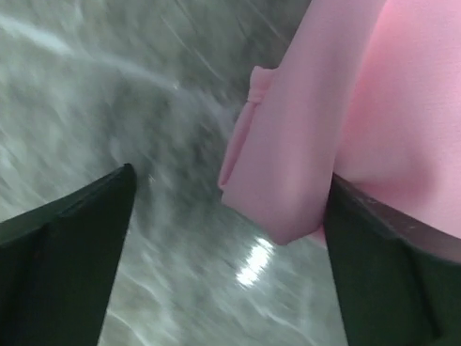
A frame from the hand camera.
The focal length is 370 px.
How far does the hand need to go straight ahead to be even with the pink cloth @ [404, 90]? Approx. 2.1 centimeters.
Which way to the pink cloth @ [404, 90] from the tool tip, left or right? Right, that's it.
